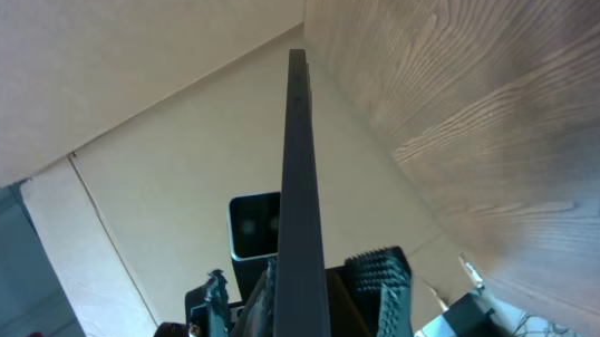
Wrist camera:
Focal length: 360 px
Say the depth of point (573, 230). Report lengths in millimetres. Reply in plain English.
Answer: The distance between the camera and point (573, 230) comes out to 449 millimeters.
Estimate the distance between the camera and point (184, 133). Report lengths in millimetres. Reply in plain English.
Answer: From the lens, point (184, 133) is about 881 millimeters away.
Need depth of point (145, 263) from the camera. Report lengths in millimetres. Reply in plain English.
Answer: The camera is separated from point (145, 263) by 857 millimeters.
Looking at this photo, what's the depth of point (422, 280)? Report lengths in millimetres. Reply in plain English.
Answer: Point (422, 280) sits 864 millimeters from the camera.
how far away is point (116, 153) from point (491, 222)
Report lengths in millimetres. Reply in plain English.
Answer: Measured point to point, point (491, 222) and point (116, 153) are 825 millimeters apart.
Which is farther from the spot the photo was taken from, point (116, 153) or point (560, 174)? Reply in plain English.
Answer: Between point (560, 174) and point (116, 153), the one that lies farther from the camera is point (116, 153).
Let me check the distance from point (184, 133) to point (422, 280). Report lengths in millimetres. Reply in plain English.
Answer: The direct distance between point (184, 133) and point (422, 280) works out to 672 millimeters.
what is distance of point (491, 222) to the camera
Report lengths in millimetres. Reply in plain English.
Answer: Looking through the camera, point (491, 222) is about 632 millimeters away.
